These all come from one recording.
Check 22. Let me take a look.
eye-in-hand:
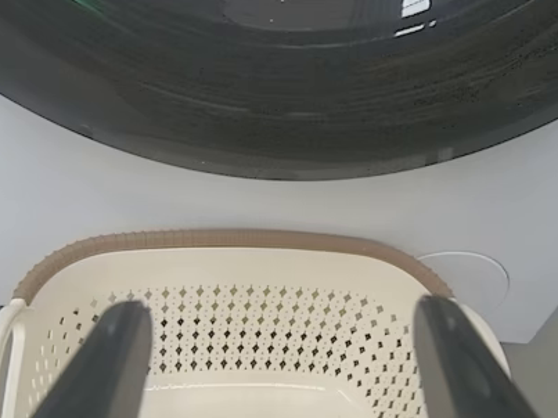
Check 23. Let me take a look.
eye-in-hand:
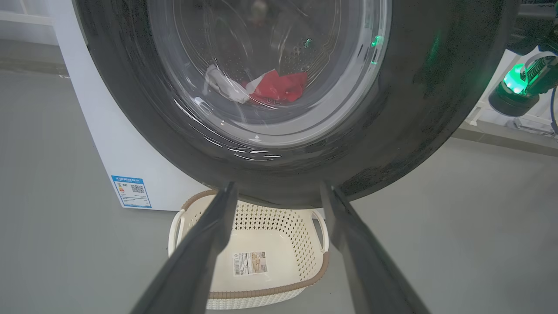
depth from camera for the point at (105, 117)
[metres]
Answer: 0.372 metres from the camera.
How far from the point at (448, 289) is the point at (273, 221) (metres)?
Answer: Approximately 0.517 metres.
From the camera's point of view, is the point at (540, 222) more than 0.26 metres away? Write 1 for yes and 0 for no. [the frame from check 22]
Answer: 1
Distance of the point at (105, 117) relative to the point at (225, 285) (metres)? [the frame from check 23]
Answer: I get 0.415 metres.
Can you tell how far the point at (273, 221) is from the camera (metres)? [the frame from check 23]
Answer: Roughly 0.576 metres from the viewpoint.
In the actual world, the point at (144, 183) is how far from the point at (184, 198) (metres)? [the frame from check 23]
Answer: About 0.095 metres.
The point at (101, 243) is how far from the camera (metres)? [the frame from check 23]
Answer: Depth: 0.481 metres.
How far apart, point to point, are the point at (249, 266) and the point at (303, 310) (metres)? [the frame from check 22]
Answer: That's roughly 0.065 metres.
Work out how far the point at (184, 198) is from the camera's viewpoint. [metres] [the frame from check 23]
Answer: Depth: 0.528 metres.
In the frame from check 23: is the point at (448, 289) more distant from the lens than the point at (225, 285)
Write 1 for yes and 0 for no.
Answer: 1
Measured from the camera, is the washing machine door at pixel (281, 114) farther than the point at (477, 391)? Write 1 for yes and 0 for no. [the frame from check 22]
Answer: 1
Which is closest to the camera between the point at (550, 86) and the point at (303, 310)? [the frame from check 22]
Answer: The point at (550, 86) is closest.
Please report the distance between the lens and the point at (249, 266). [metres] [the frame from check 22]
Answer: The depth is 0.486 metres.
